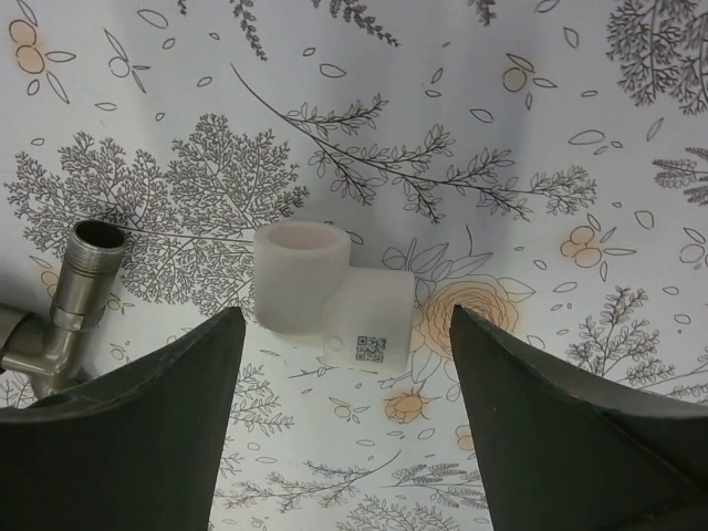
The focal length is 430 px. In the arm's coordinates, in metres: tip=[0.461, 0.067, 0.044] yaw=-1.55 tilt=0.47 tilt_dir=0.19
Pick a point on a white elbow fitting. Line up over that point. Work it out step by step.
White elbow fitting: pixel (308, 290)
Going straight down, the gripper lands at: (345, 318)
Gap right in the picture ≈ -0.012 m
Gap up in the picture ≈ 0.012 m
Picture right, in the arm's axes = (cos(yaw), sin(yaw)) = (cos(-1.55), sin(-1.55)) = (0.021, -1.000)
Picture up, in the arm's axes = (-sin(yaw), cos(yaw)) = (1.000, 0.021)
Move = gap right × picture right + gap up × picture up = -0.012 × (0.021, -1.000) + 0.012 × (1.000, 0.021) = (0.012, 0.012) m
Target = tip + move = (0.461, 0.067) + (0.012, 0.012) = (0.473, 0.079) m
Distance to move = √(0.012² + 0.012²) = 0.017 m
Already lined up (within 0.02 m)? 0.017 < 0.02, so yes
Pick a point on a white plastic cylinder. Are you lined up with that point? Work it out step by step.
White plastic cylinder: pixel (301, 257)
Going straight down, the gripper lands at: (345, 318)
Gap right in the picture ≈ -0.013 m
Gap up in the picture ≈ 0.024 m
Picture right, in the arm's axes = (cos(yaw), sin(yaw)) = (cos(-1.55), sin(-1.55)) = (0.021, -1.000)
Picture up, in the arm's axes = (-sin(yaw), cos(yaw)) = (1.000, 0.021)
Move = gap right × picture right + gap up × picture up = -0.013 × (0.021, -1.000) + 0.024 × (1.000, 0.021) = (0.024, 0.014) m
Target = tip + move = (0.461, 0.067) + (0.024, 0.014) = (0.485, 0.081) m
Distance to move = √(0.024² + 0.014²) = 0.028 m
Lined up (within 0.02 m)? 0.028 ≥ 0.02, so no
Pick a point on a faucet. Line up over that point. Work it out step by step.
Faucet: pixel (40, 349)
Going straight down, the gripper lands at: (345, 318)
Gap right in the picture ≈ -0.132 m
Gap up in the picture ≈ -0.029 m
Picture right, in the arm's axes = (cos(yaw), sin(yaw)) = (cos(-1.55), sin(-1.55)) = (0.021, -1.000)
Picture up, in the arm's axes = (-sin(yaw), cos(yaw)) = (1.000, 0.021)
Move = gap right × picture right + gap up × picture up = -0.132 × (0.021, -1.000) + (-0.029) × (1.000, 0.021) = (-0.032, 0.131) m
Target = tip + move = (0.461, 0.067) + (-0.032, 0.131) = (0.429, 0.198) m
Distance to move = √((-0.032)² + 0.131²) = 0.135 m
Already lined up (within 0.02 m)? 0.135 ≥ 0.02, so no
